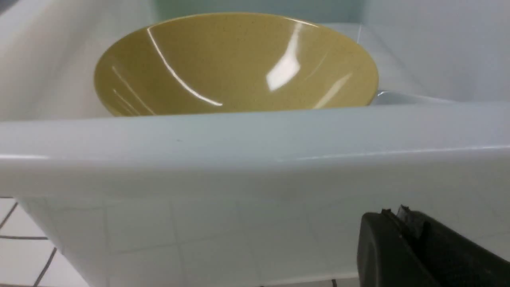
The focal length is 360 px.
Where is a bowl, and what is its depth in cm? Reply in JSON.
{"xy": [216, 62], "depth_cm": 37.7}
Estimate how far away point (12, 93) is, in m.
0.177
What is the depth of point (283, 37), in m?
0.378
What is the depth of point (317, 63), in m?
0.351
